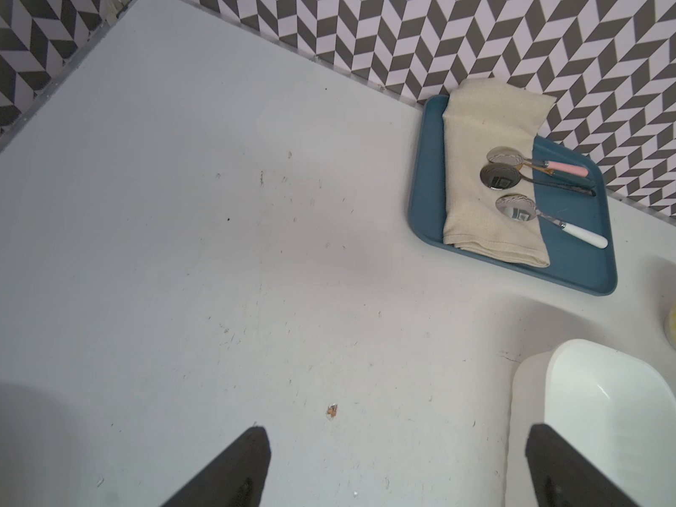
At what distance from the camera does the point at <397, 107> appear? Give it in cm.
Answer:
~40.4 cm.
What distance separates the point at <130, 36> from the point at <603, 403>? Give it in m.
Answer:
~0.702 m.
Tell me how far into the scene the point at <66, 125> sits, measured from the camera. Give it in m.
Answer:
~0.329 m.
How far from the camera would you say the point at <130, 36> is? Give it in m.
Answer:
~0.382 m.
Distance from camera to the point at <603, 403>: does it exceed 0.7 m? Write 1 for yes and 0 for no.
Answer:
0
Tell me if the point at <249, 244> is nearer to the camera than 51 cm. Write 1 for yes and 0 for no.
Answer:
1
